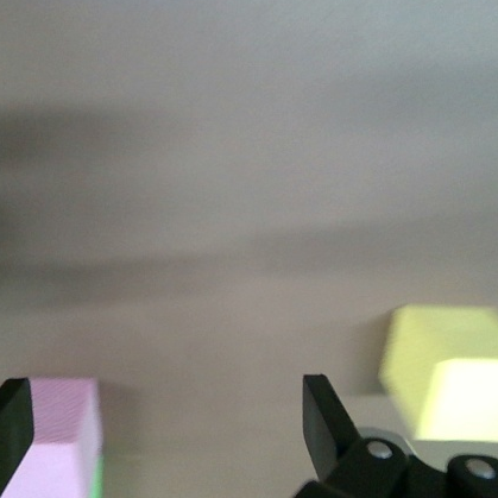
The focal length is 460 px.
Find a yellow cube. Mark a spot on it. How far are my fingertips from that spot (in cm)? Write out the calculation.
Where the fingertips would meet: pixel (170, 382), depth ≈ 16.4 cm
Yellow cube: pixel (465, 376), depth ≈ 26.2 cm
Forward = object depth − fingertip depth = 26.2 − 16.4 = 9.8 cm
Right of the fingertips ≈ 16.3 cm
Down from the fingertips ≈ 3.3 cm
Total distance = √(forward² + right² + down²) = √(9.8² + 16.3² + 3.3²) = 19.3 cm
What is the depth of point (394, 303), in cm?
31.1
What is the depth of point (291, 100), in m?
0.26
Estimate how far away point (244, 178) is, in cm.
27.7
